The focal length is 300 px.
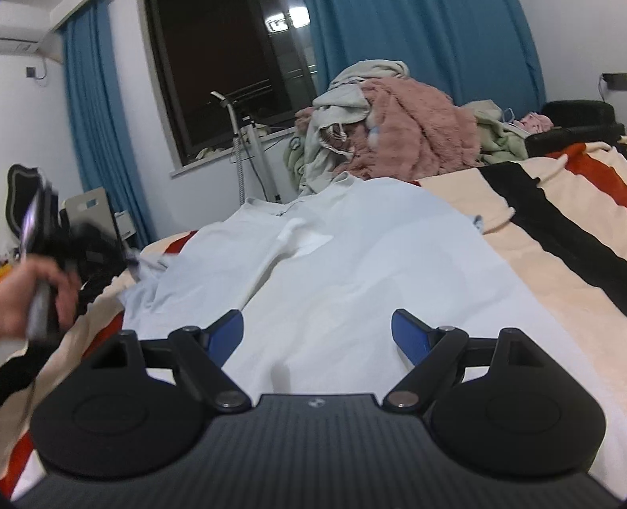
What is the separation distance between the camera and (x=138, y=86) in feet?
4.689

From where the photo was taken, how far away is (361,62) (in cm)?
108.5

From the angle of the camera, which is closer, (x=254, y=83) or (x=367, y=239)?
(x=367, y=239)

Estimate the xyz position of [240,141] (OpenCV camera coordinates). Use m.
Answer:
(-0.349, -0.532, 1.299)

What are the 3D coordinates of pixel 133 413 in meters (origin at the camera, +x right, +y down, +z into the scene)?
(-0.037, 0.033, 0.045)

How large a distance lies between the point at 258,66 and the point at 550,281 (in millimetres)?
1736

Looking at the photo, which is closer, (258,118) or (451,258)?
(451,258)

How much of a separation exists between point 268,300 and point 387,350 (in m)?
0.129

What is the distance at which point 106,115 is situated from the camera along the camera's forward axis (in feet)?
4.664

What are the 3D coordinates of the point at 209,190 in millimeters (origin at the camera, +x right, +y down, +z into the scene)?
(-620, -376, 1644)

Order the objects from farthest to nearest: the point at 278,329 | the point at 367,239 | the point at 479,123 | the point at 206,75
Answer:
the point at 206,75
the point at 479,123
the point at 367,239
the point at 278,329

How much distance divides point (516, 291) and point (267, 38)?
178.6cm

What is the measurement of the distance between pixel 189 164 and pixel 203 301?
4.919 feet

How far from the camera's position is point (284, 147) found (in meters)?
1.408

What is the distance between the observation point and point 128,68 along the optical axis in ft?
4.506

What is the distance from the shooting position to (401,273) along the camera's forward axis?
0.267 m

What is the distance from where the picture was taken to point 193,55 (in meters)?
1.395

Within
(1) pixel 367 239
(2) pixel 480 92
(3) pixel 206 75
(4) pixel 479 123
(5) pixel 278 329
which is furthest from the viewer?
(3) pixel 206 75

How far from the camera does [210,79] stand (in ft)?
4.783

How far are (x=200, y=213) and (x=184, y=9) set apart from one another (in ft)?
4.557

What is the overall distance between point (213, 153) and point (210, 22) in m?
0.871

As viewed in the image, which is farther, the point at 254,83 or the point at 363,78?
the point at 254,83

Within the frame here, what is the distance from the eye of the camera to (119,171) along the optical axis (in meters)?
1.549
